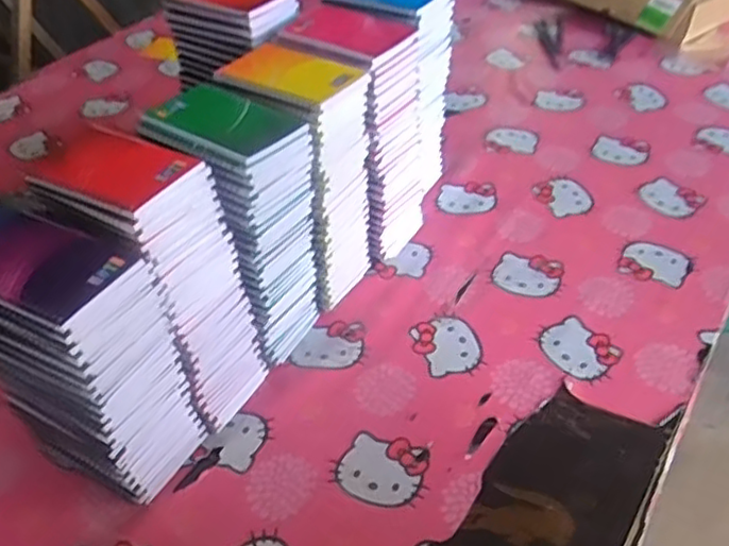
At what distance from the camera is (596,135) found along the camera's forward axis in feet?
3.66

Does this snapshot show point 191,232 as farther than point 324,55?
No

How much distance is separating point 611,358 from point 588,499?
175 mm

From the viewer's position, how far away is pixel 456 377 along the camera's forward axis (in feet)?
2.49

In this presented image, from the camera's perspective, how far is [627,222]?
0.95m

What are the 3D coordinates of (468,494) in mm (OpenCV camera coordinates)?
(94, 201, 651)

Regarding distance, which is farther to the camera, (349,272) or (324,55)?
(349,272)

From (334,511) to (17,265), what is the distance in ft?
1.11

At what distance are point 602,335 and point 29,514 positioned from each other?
0.60m

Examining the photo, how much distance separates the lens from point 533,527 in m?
0.63

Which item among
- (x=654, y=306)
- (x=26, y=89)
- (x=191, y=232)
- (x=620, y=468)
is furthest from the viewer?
(x=26, y=89)

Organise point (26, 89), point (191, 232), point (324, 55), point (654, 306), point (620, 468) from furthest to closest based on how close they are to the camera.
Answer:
point (26, 89)
point (654, 306)
point (324, 55)
point (620, 468)
point (191, 232)

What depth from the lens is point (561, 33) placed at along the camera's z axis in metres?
1.41

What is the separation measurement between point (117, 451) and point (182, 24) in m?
0.50

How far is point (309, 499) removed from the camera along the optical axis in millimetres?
654

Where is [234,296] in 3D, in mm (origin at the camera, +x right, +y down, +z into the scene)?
(-124, 23, 687)

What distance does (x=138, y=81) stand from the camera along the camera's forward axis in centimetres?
135.0

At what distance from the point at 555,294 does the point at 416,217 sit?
0.20 metres

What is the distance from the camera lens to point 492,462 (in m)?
0.68

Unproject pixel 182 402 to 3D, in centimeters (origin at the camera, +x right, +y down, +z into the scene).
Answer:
(-16.8, 11.9, 66.1)

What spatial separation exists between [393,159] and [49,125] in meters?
0.70

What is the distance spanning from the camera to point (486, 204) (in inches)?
38.85

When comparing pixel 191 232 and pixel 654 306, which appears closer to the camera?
pixel 191 232
